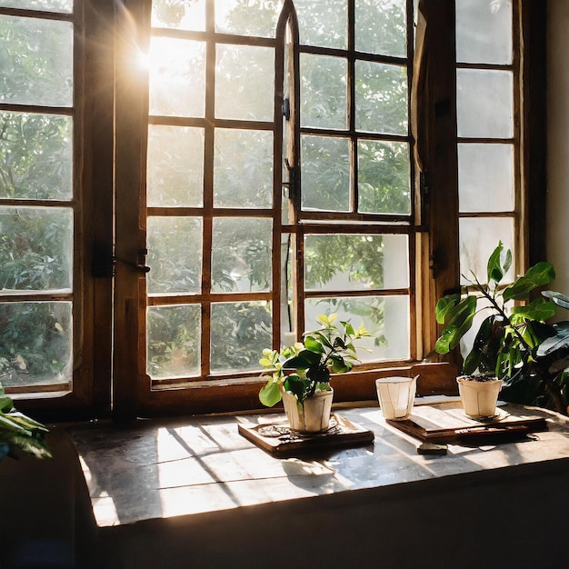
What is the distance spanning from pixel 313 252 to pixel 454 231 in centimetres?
58

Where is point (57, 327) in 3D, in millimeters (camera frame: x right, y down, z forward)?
(-732, 139, 1979)

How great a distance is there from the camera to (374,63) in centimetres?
238

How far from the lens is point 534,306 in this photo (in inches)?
86.6

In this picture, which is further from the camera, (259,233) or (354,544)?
(259,233)

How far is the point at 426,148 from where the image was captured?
2426 millimetres

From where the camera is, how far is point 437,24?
2416 mm

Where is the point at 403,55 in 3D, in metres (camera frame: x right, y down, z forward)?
(0.47, -0.91, 2.43)

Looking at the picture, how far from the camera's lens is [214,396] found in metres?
2.12

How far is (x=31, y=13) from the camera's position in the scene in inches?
75.9

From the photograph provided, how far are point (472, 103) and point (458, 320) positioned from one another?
3.11ft

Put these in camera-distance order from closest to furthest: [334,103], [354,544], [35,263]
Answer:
[354,544] → [35,263] → [334,103]

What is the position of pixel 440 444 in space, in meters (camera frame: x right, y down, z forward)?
(0.46, 0.47, 1.81)

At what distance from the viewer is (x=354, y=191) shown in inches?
91.9

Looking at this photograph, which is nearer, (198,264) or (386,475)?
(386,475)

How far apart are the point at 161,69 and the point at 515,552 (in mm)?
1873

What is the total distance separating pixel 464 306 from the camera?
2.20 m

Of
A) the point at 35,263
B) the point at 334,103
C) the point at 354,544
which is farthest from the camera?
the point at 334,103

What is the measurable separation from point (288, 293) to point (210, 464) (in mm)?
840

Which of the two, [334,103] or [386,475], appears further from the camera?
[334,103]

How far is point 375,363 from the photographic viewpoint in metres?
2.38

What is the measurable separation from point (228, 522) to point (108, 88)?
55.1 inches

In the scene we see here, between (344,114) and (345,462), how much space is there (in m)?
1.32
